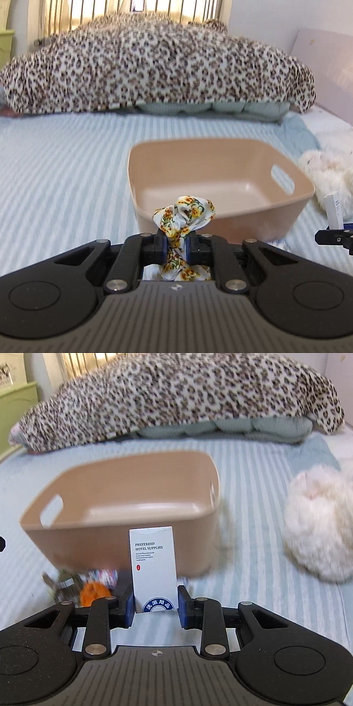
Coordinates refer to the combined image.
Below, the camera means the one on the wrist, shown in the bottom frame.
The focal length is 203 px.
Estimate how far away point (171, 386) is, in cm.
51.2
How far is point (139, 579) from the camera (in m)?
0.125
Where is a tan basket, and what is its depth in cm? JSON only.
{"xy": [114, 543], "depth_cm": 23.8}
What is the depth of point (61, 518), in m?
0.360
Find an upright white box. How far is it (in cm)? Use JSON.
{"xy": [153, 567], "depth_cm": 12.9}
